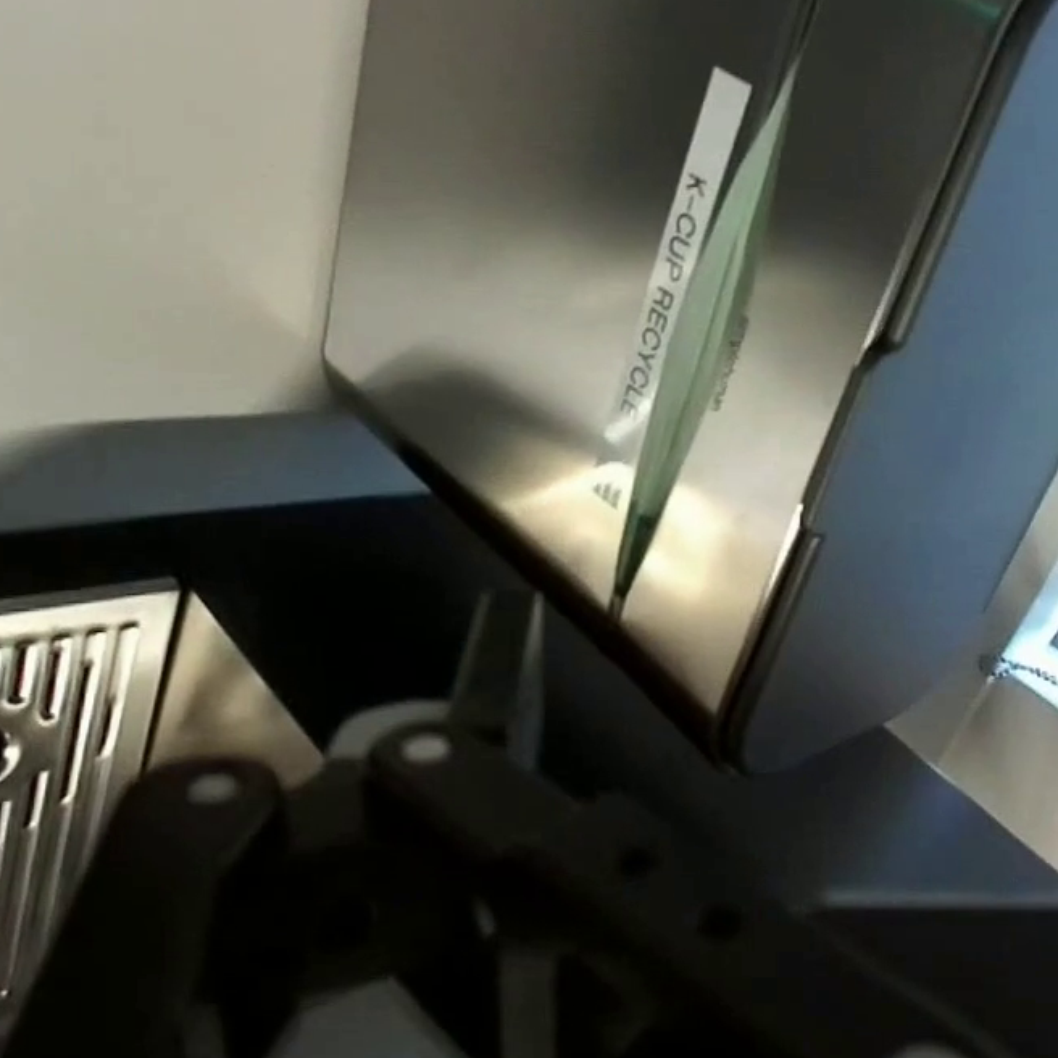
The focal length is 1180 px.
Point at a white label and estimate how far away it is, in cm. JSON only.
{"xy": [720, 123], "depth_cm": 28.2}
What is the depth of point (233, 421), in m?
0.427
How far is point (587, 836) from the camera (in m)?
0.094
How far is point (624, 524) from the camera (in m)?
0.330
